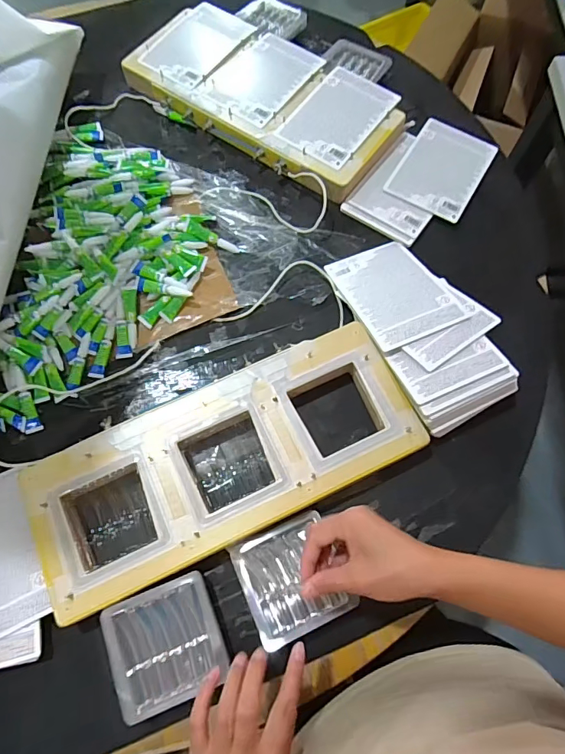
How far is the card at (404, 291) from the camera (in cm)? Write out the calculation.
Edge pixels: (325, 267), (467, 316)
Real size ≈ 19.1 cm
Size in the image = sqrt((467 - 325)^2 + (316 - 267)^2) = 150 px
Focal length ≈ 440 px
Depth = focal length * real size / size in the image = 440 * 19.1 / 150 = 56.0 cm
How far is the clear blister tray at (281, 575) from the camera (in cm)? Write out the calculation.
Edge pixels: (267, 531), (314, 630)
Real size ≈ 11.2 cm
Size in the image = sqrt((314 - 267)^2 + (630 - 531)^2) = 110 px
Depth = focal length * real size / size in the image = 440 * 11.2 / 110 = 44.8 cm
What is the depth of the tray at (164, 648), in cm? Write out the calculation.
Edge pixels: (144, 592), (181, 704)
Real size ≈ 11.6 cm
Size in the image = sqrt((181 - 144)^2 + (704 - 592)^2) = 118 px
Depth = focal length * real size / size in the image = 440 * 11.6 / 118 = 43.3 cm
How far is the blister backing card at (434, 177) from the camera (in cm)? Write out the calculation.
Edge pixels: (462, 131), (418, 208)
Real size ≈ 13.2 cm
Size in the image = sqrt((462 - 418)^2 + (208 - 131)^2) = 89 px
Depth = focal length * real size / size in the image = 440 * 13.2 / 89 = 65.3 cm
